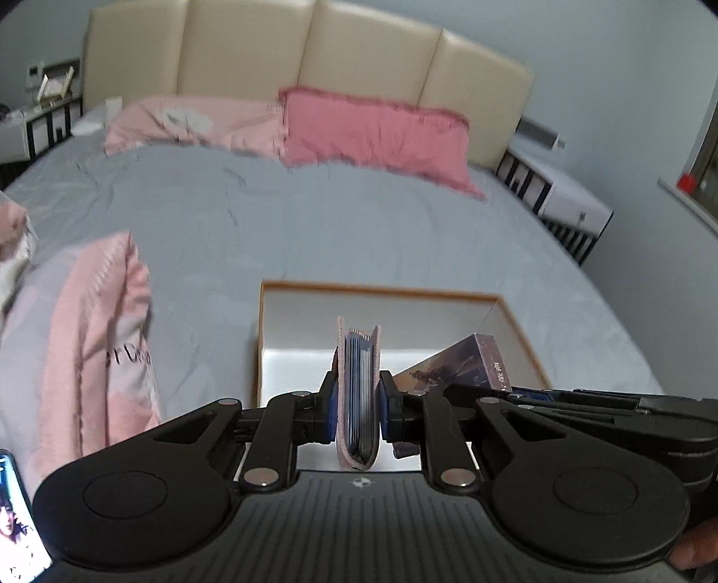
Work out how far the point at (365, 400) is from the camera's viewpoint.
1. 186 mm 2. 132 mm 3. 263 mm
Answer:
2
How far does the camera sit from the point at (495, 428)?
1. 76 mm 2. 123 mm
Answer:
1
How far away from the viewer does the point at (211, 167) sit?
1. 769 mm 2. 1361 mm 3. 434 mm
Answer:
1
